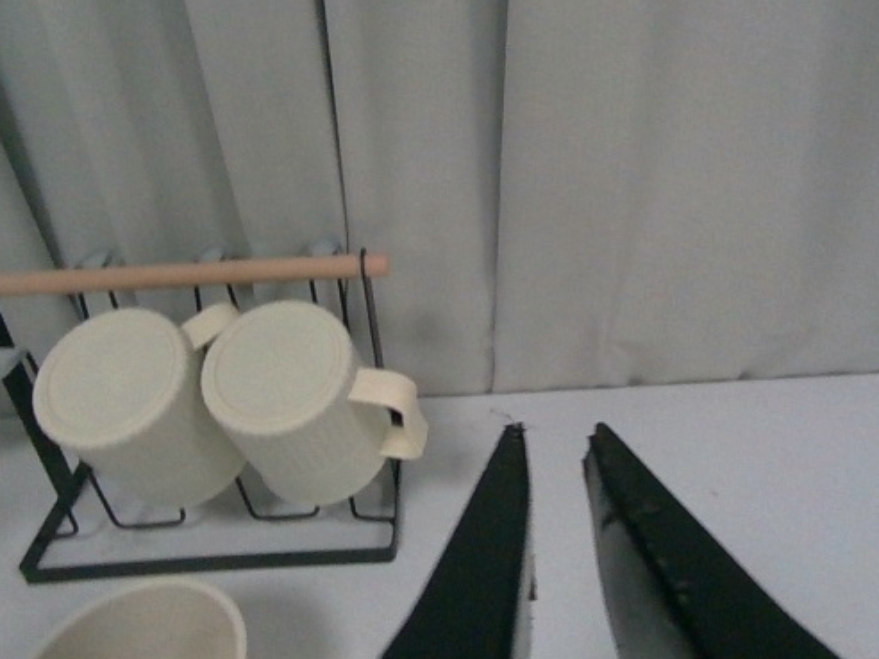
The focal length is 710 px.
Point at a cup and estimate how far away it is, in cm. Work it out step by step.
Pixel: (286, 386)
Opposite edges: (244, 453), (359, 363)
Span in the image = sqrt((359 - 244)^2 + (453 - 363)^2) = 146 px
Real span ≈ 7.1 cm
Distance from the camera = focal length * real span / span in the image = 710 * 7.1 / 146 = 34.5 cm
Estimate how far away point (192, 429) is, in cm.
35.2
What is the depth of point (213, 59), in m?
0.383
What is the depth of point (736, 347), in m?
0.540
